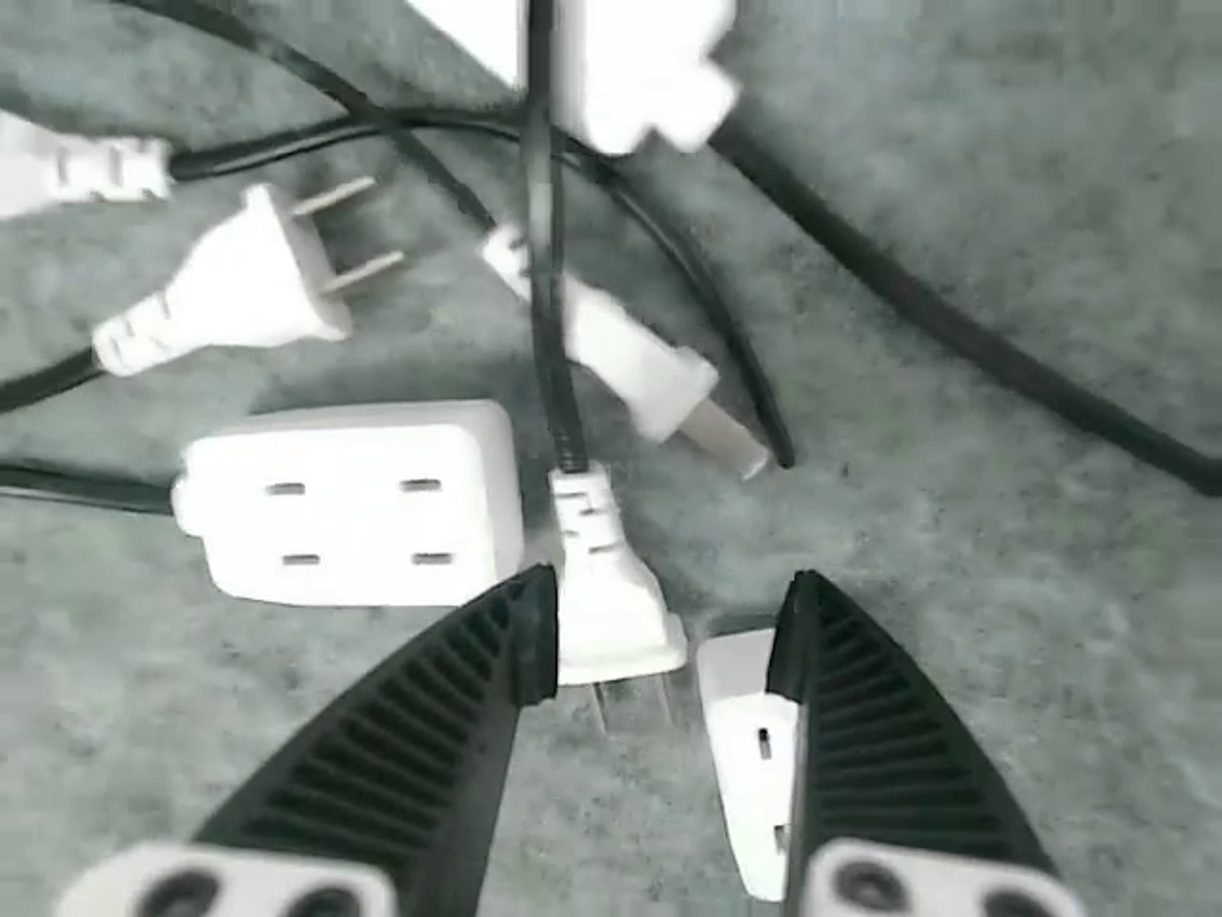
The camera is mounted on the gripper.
Operator: If the socket at x=354, y=501 and the white plug at x=611, y=595 traded places, would the socket at x=354, y=501 then be on the left or right of the white plug at x=611, y=595 in the photo?
A. left
B. right
Robot: B
Operator: If a tool must reach the white plug at x=611, y=595 from the side not facing the socket at x=354, y=501, is that left or right, from the camera's view?
A. left
B. right
Robot: B
